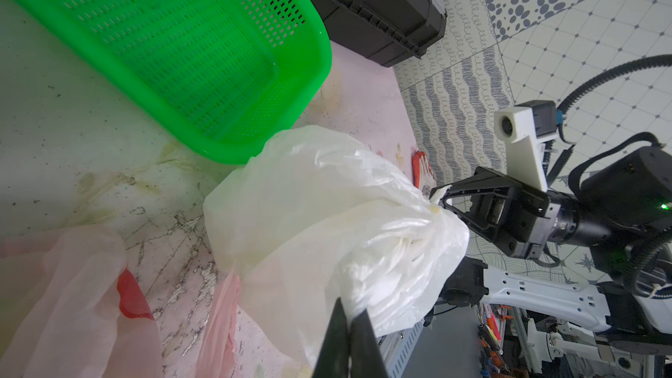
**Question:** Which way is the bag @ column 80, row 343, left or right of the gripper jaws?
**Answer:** Left, as far as I can tell.

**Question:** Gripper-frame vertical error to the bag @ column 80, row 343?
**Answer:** It's 3.3 cm down.

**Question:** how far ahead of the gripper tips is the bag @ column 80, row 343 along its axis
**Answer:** About 0.8 cm along the axis.

